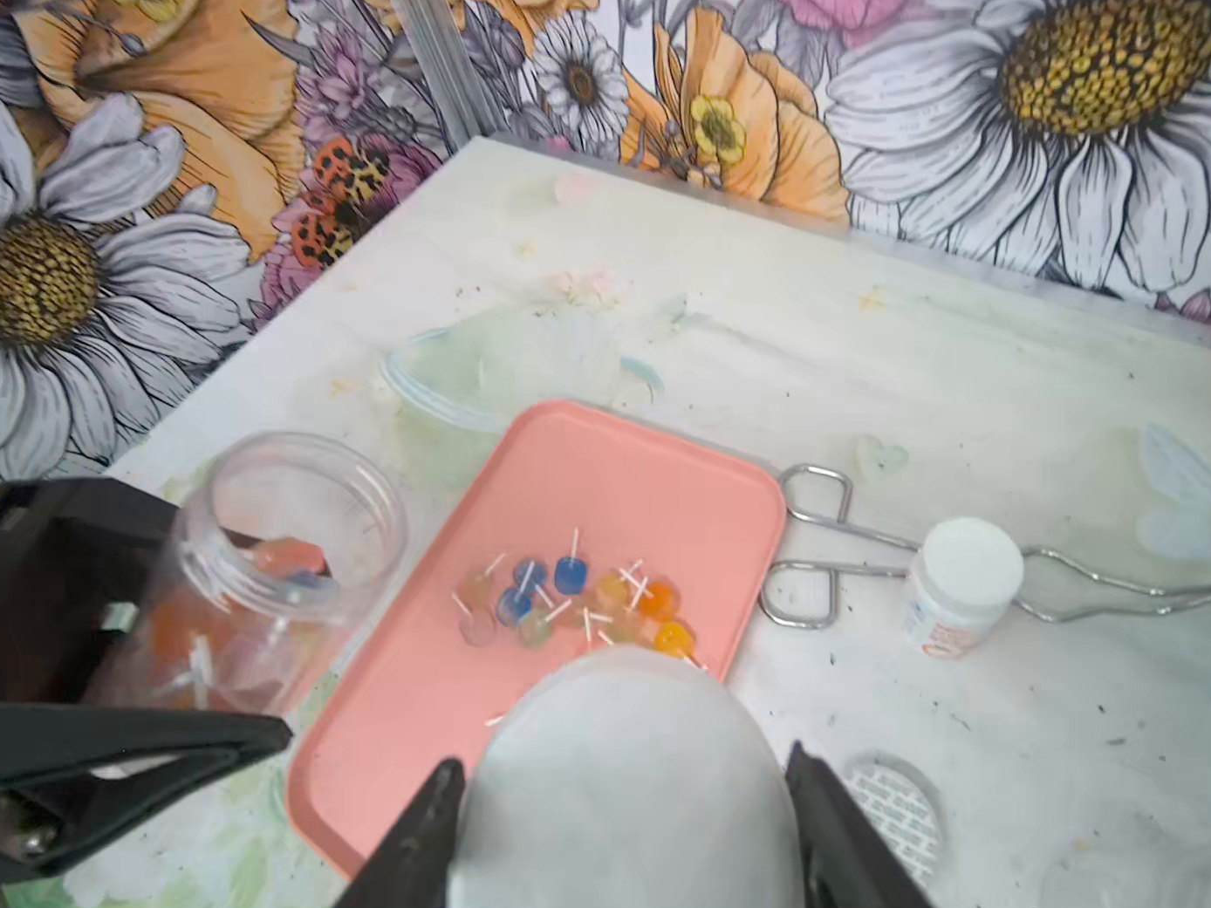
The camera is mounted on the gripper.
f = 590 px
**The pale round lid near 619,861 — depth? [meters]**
0.080 meters

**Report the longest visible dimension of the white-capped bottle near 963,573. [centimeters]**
7.4 centimeters

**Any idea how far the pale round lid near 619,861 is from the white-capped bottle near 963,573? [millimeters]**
243 millimeters

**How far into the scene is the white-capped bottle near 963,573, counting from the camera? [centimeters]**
26.8 centimeters

